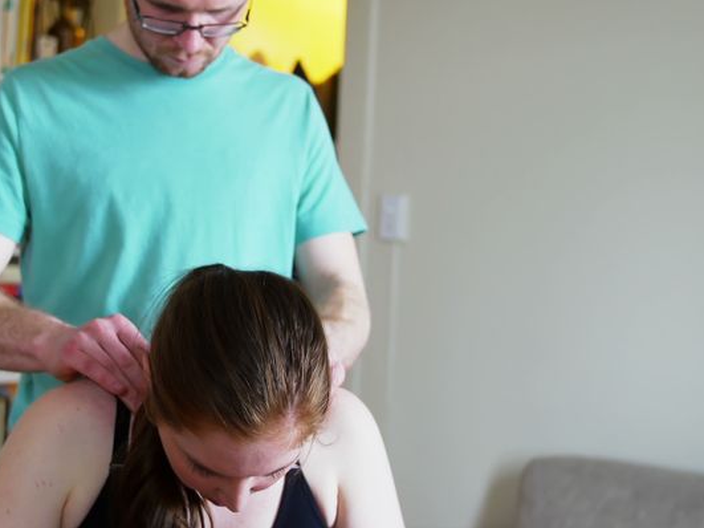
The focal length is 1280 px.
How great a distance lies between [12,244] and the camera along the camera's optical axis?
168 cm

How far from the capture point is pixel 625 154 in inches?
129

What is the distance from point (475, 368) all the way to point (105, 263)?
199 cm

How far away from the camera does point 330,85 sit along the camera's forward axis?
4489mm

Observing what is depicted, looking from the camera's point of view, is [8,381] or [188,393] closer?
[188,393]

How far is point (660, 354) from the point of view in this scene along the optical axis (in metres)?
3.23

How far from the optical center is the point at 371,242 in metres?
3.71

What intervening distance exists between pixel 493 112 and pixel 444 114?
0.15 metres

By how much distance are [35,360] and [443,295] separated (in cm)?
218

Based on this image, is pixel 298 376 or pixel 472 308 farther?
pixel 472 308

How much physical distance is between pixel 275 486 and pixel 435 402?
2109 millimetres

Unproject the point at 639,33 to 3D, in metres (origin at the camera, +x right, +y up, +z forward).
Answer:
(0.71, 0.58, 3.27)

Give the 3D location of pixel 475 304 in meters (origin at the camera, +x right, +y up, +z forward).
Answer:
(0.33, -0.11, 3.52)

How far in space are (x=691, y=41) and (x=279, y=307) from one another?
217cm

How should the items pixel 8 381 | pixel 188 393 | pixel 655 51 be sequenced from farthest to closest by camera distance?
pixel 8 381 → pixel 655 51 → pixel 188 393

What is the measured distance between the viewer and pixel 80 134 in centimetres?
168

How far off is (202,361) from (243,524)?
0.32m

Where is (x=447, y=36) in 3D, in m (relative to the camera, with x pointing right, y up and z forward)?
(0.26, 0.63, 3.57)

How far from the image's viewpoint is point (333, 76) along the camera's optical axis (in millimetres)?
4461

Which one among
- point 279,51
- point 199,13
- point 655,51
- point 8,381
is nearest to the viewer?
point 199,13

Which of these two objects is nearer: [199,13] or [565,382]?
[199,13]

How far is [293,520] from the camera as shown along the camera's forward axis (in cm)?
152

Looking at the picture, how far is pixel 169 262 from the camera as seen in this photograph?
1671 millimetres
